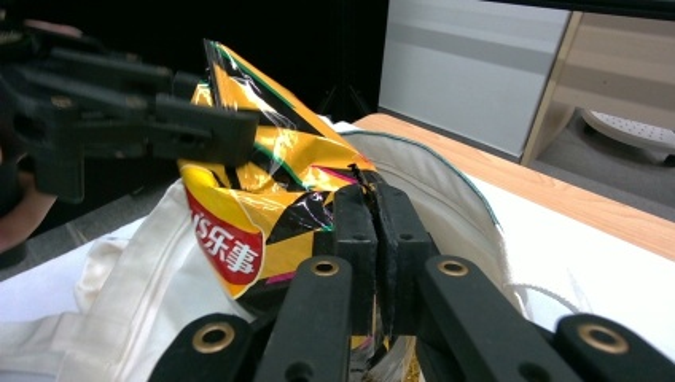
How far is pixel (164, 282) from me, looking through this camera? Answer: ~0.9ft
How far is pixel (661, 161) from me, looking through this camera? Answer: ~4.8ft
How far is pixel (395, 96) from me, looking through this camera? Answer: ~5.5ft
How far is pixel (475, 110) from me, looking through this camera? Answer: ~4.7ft
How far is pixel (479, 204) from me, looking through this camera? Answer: ~0.6ft
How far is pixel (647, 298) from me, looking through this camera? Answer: ~0.9ft
